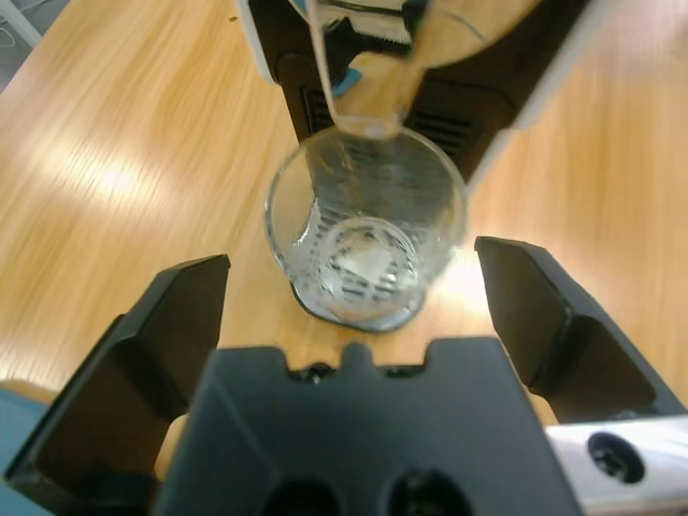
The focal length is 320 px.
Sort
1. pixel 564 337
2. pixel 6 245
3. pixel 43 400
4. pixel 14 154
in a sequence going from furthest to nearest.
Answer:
pixel 14 154 > pixel 6 245 > pixel 43 400 > pixel 564 337

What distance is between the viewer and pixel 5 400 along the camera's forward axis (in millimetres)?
200

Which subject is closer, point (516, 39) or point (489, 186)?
point (516, 39)

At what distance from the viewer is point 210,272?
105 millimetres

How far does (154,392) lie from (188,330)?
1.8 centimetres

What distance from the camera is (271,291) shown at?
0.22 m

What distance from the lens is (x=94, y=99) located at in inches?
10.55

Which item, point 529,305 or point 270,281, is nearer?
point 529,305

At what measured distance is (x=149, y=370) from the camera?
7.6cm

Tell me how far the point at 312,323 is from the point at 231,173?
13.2cm

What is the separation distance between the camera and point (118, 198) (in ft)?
0.79

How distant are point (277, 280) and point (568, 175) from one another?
0.23 m

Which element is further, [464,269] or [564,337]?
[464,269]

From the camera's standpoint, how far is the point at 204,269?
4.03 inches

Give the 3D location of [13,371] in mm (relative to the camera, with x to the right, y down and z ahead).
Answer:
(-228, 63, 208)

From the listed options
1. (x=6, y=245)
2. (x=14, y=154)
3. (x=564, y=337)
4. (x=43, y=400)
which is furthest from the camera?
(x=14, y=154)

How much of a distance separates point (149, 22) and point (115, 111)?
0.340 ft

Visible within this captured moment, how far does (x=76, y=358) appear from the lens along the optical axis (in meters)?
0.21

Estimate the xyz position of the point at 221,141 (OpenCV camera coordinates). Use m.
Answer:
(-0.102, -0.109, 0.252)

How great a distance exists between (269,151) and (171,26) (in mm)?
171

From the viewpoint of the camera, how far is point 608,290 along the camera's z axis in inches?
8.33

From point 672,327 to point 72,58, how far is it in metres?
0.53

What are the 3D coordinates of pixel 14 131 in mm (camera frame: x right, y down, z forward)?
(-290, -127, 262)
